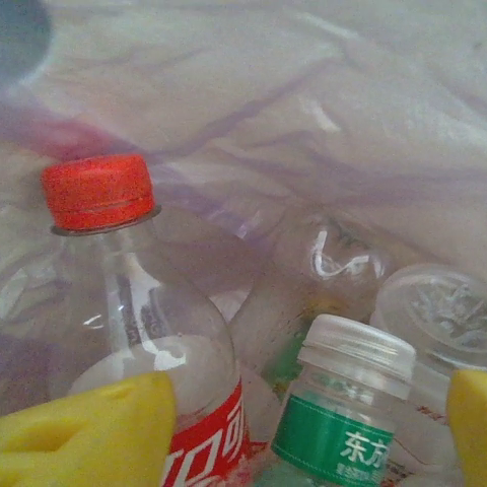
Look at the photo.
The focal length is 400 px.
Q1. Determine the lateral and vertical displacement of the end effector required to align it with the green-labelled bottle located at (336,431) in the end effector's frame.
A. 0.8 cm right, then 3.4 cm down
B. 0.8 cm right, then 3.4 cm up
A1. A.

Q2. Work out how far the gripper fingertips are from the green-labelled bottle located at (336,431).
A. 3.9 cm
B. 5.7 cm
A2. A.

